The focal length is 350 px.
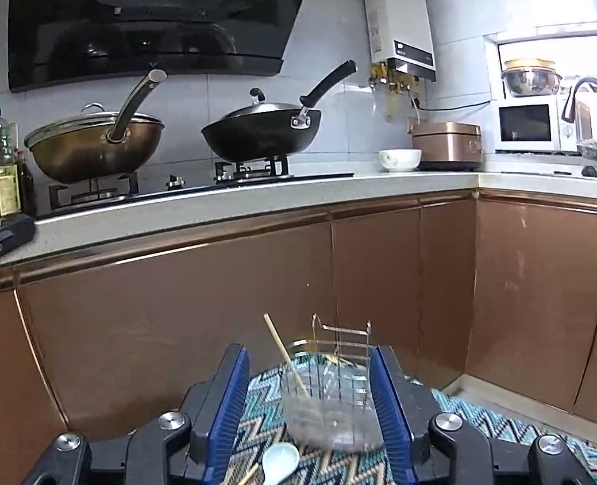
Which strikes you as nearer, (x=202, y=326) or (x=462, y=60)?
(x=202, y=326)

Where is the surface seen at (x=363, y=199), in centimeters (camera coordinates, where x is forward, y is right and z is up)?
(72.6, 13.4, 9.1)

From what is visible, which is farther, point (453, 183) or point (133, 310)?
point (453, 183)

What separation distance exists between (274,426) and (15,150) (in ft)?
3.182

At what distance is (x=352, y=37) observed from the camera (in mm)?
1392

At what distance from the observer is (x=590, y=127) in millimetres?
984

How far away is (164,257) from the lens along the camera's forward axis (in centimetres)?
51.5

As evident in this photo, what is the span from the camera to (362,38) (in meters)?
1.420

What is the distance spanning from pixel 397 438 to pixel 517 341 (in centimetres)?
114.8

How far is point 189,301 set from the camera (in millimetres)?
546

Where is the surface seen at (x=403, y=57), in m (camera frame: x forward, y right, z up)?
(1.365, 0.454, 0.824)

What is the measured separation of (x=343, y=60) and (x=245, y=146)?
2.734 feet

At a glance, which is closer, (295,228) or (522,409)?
(295,228)

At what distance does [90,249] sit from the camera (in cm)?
44.7

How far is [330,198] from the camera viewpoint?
26.66 inches

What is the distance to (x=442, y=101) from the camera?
1595 millimetres

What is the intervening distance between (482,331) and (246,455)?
95.7 centimetres

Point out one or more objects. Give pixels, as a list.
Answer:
- wire rack (336, 407)
